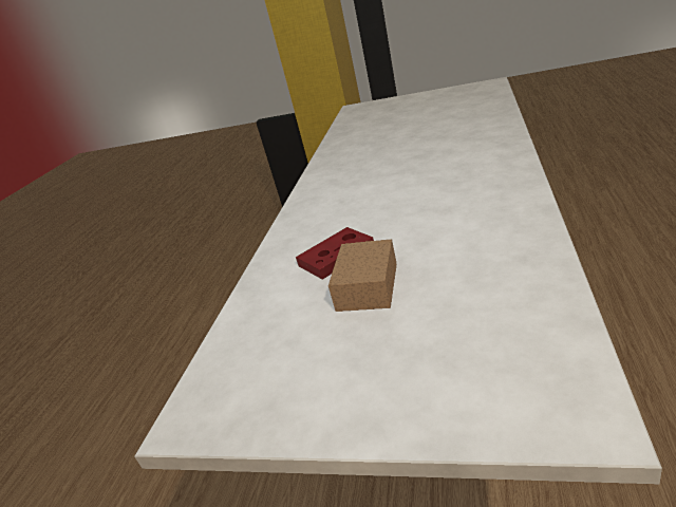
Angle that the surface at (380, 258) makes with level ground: 0°
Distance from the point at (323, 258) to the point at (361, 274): 15.5 centimeters
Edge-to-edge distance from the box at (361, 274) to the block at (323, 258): 1.3 centimeters
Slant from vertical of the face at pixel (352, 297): 0°
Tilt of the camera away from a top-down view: 60°
